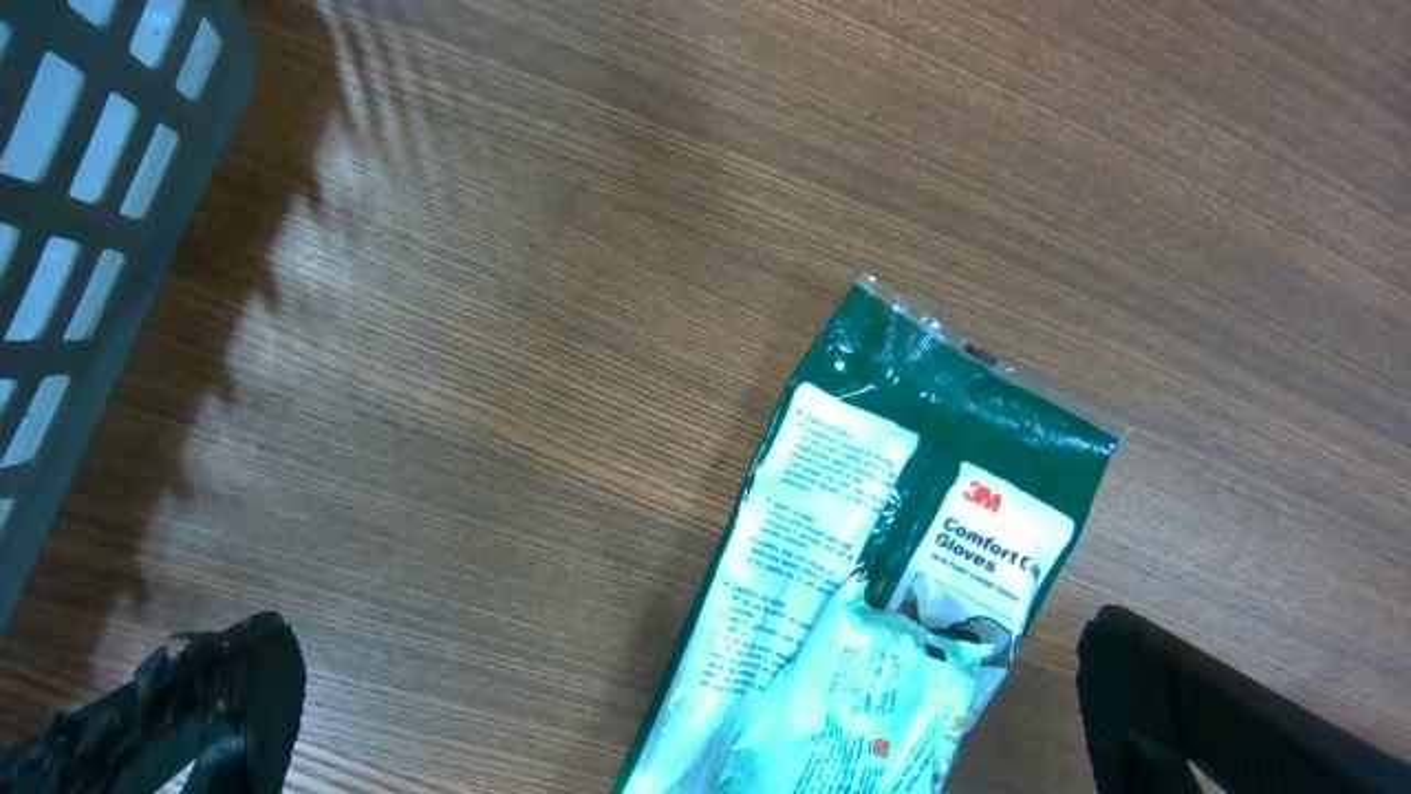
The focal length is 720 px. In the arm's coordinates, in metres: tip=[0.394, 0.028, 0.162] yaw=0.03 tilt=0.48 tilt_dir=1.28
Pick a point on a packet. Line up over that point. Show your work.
Packet: at (922, 481)
Spot straight below the gripper: (627, 487)
Gap right in the image ≈ 0.111 m
Gap up in the image ≈ 0.003 m
Image right, in the arm's axes = (cos(yaw), sin(yaw)) = (cos(0.03), sin(0.03)) = (1.000, 0.030)
Image up, in the arm's axes = (-sin(yaw), cos(yaw)) = (-0.030, 1.000)
Move = gap right × image right + gap up × image up = 0.111 × (1.000, 0.030) + 0.003 × (-0.030, 1.000) = (0.111, 0.006) m
Target = tip + move = (0.394, 0.028) + (0.111, 0.006) = (0.505, 0.034) m
Distance to move = √(0.111² + 0.006²) = 0.111 m
Lined up already (within 0.02 m)? 0.111 ≥ 0.02, so no
